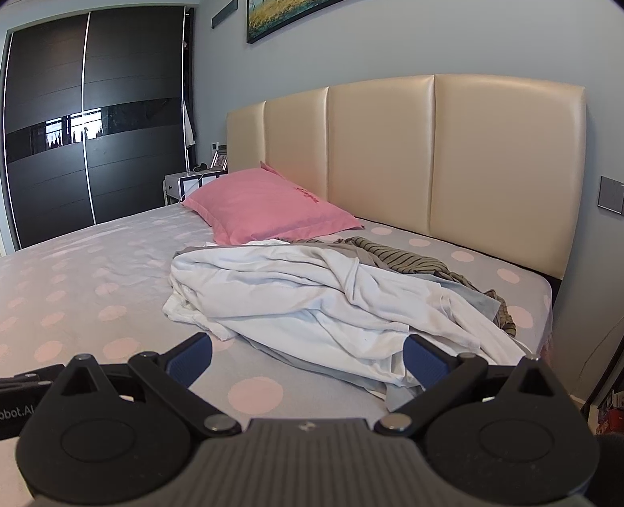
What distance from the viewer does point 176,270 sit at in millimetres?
593

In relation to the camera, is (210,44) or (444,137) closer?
(444,137)

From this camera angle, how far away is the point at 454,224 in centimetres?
86.8

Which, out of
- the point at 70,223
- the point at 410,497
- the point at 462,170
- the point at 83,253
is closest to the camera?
the point at 410,497

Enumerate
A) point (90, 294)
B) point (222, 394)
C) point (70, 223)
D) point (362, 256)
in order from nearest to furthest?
1. point (222, 394)
2. point (362, 256)
3. point (90, 294)
4. point (70, 223)

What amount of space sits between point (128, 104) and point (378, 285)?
252.0 cm

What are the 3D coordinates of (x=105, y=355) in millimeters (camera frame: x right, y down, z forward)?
(-360, 174, 409)

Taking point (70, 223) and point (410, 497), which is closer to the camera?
point (410, 497)

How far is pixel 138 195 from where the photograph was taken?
2.196 meters

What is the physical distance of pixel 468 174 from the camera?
783 mm

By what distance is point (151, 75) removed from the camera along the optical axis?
6.338ft

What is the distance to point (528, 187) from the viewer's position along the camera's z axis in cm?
64.8

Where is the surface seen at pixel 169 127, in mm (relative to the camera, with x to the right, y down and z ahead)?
(-1217, -1096, 2215)

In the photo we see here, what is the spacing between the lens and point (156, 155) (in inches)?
86.83

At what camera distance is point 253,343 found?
0.455 metres

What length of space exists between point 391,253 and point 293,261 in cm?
17.9

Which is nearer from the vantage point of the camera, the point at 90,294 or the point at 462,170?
the point at 90,294

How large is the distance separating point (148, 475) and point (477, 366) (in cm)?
9.1

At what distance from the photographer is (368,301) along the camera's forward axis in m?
0.410

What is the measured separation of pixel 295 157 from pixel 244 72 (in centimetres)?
84.8

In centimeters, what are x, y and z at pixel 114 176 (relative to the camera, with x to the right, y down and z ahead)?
(-161.4, -65.1, 201.1)

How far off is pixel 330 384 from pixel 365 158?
0.873 meters

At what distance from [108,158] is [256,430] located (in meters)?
2.624
